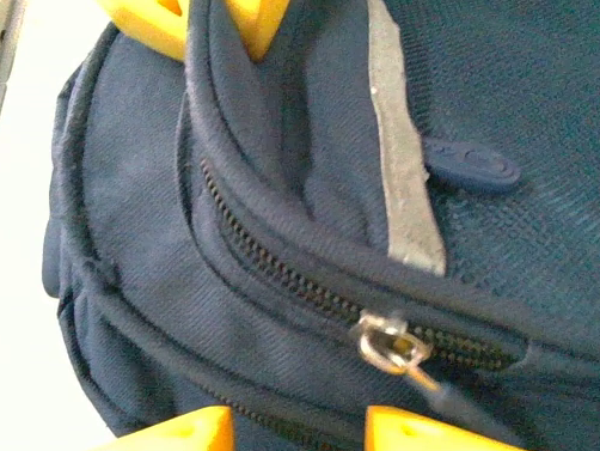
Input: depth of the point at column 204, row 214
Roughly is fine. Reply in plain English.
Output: The distance from the camera to the point at column 204, row 214 is 4 inches.
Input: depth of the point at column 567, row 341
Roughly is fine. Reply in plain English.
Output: The distance from the camera to the point at column 567, row 341 is 3 inches.
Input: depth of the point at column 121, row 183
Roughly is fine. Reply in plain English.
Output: The distance from the camera to the point at column 121, row 183 is 4 inches.
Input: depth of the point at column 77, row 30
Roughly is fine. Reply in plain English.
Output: The distance from the camera to the point at column 77, row 30 is 14 inches.
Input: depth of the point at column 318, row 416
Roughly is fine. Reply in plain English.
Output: The distance from the camera to the point at column 318, row 416 is 4 inches.
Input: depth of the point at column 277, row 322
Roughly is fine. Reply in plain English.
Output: The distance from the camera to the point at column 277, row 322 is 4 inches.
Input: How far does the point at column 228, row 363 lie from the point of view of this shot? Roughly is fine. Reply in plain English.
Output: In this image, the depth of the point at column 228, row 363 is roughly 4 inches.
